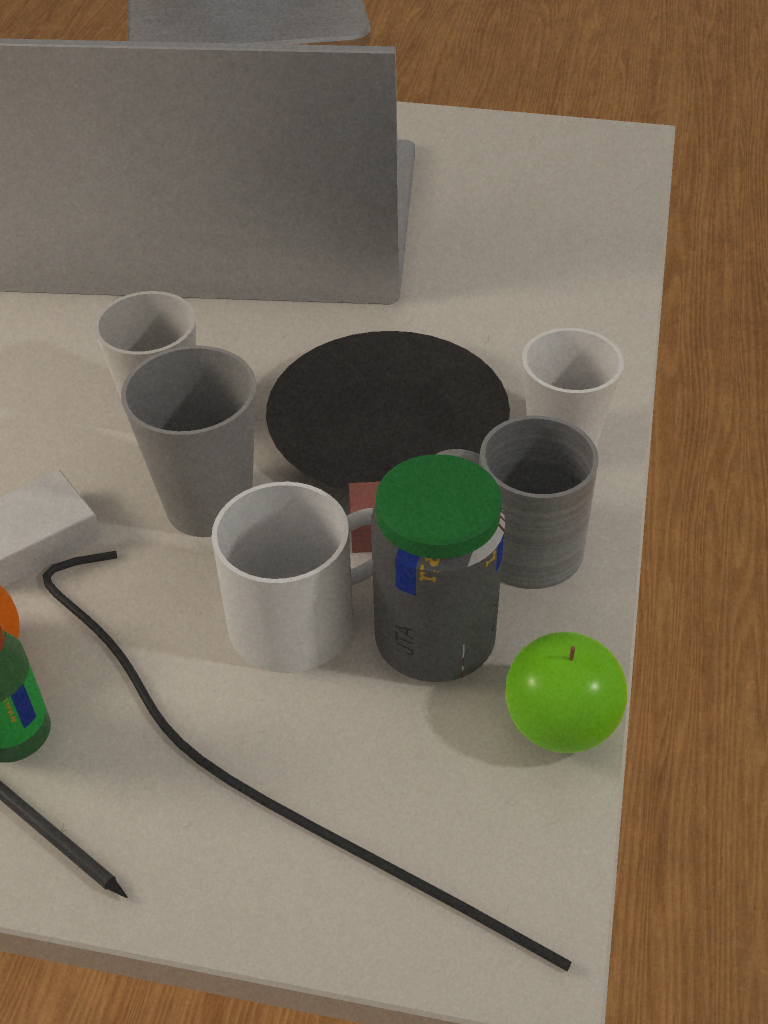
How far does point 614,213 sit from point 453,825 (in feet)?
2.020

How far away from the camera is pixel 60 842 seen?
2.176ft

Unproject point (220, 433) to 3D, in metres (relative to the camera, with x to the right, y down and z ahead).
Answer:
(-0.100, -0.048, 0.747)

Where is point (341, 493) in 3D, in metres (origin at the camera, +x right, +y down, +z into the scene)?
(-0.029, -0.013, 0.850)

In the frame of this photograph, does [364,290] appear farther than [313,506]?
Yes

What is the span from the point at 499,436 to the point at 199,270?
1.094ft

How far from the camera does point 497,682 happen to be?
29.12 inches

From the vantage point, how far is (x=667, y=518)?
2.009m

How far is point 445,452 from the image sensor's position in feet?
2.534

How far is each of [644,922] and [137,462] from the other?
0.999 metres

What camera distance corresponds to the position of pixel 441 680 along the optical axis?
2.402ft

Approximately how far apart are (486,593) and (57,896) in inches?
11.12

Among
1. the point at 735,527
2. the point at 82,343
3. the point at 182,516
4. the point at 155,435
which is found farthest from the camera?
the point at 735,527

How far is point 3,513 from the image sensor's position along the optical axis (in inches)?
31.80

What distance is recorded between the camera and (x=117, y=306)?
2.825ft

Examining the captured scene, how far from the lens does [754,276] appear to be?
2.454 metres

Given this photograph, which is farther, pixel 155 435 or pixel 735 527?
pixel 735 527
